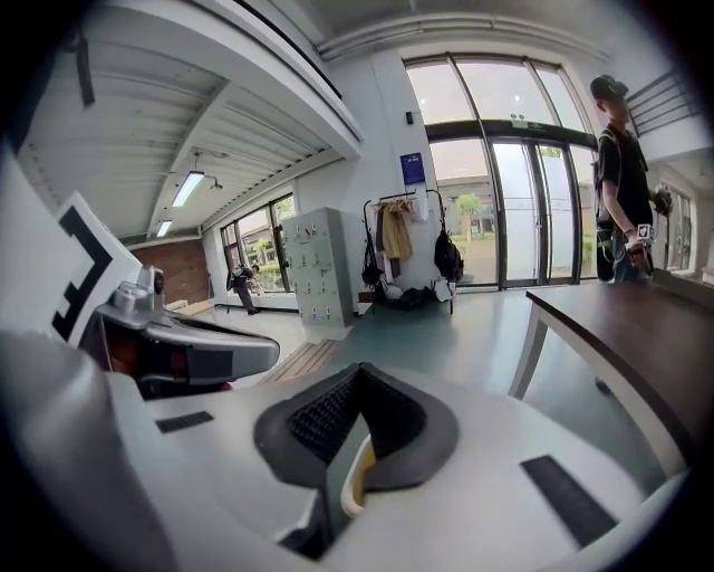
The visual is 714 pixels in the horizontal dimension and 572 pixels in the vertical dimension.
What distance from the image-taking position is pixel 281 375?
4.628 feet

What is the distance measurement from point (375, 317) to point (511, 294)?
2130 mm

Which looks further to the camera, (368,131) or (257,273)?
(257,273)

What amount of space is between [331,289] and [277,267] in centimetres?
218.9

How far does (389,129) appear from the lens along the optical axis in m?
2.030

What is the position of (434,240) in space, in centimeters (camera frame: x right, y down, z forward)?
(106.7, -56.7, 221.9)

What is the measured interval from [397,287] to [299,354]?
148.7 cm

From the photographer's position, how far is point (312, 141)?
2.084 meters

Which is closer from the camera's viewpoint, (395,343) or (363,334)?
(395,343)

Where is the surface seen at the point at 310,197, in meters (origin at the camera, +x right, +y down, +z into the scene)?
(-0.867, -1.520, 2.810)

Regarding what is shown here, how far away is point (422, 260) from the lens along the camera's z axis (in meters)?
2.342

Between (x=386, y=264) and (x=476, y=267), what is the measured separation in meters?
1.559

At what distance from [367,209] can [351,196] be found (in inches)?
18.35

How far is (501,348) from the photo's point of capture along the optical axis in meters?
1.129

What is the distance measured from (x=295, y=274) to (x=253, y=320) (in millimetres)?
1847

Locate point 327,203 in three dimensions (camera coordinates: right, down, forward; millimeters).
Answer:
(-535, -1327, 2723)

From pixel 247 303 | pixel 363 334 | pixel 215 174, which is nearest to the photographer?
pixel 363 334

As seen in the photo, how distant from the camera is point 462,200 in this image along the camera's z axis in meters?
2.210

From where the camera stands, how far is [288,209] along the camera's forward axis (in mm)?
3391

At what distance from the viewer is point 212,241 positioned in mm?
4541

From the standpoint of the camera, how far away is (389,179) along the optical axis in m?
2.257

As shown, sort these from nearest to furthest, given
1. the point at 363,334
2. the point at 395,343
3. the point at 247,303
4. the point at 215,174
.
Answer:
the point at 395,343 < the point at 363,334 < the point at 215,174 < the point at 247,303

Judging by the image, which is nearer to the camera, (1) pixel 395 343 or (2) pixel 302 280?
(1) pixel 395 343
